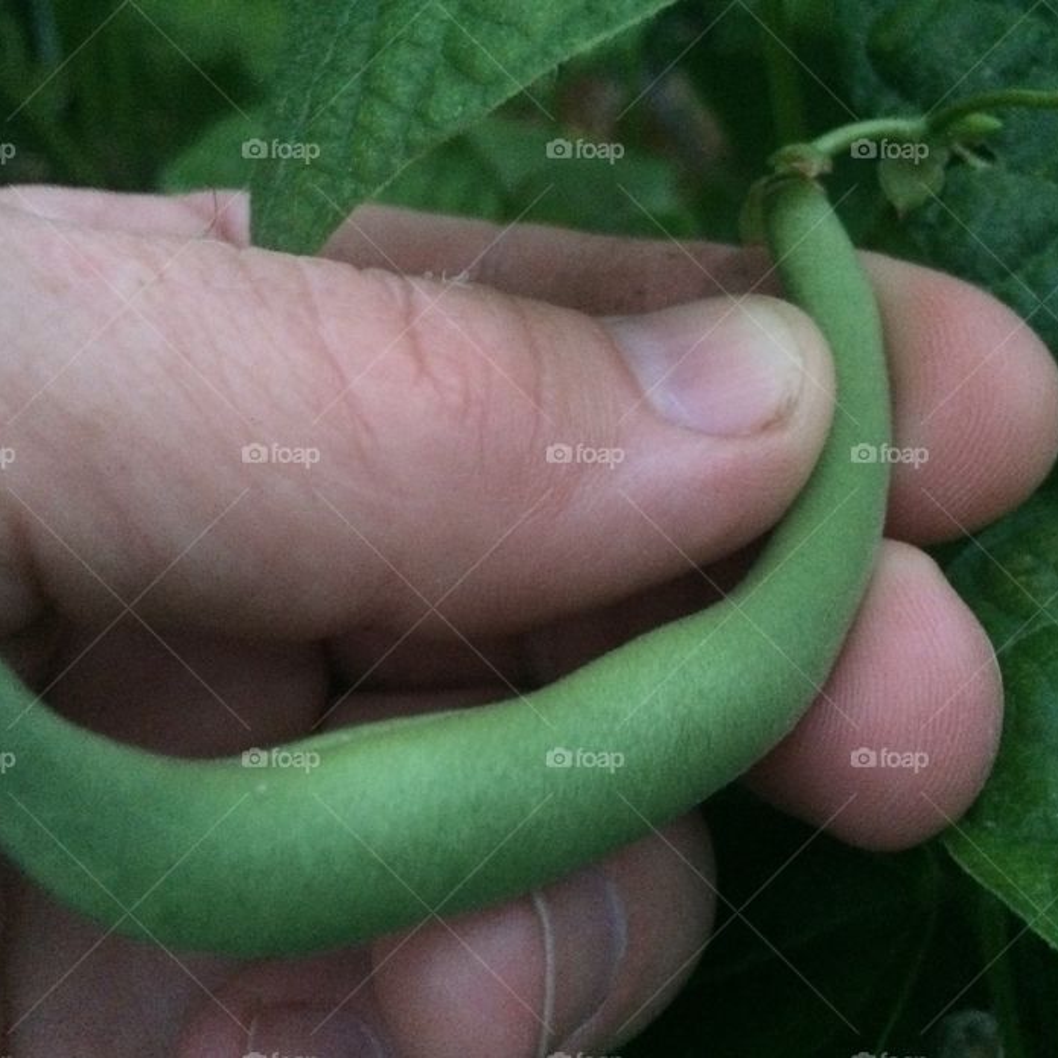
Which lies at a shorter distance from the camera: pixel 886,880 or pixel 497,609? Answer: Pixel 497,609.
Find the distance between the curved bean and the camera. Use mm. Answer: ~178 millimetres.
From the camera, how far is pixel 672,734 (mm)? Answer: ~185 millimetres.
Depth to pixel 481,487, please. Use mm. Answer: ~200 millimetres.
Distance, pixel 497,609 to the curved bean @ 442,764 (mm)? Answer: ~40 millimetres.
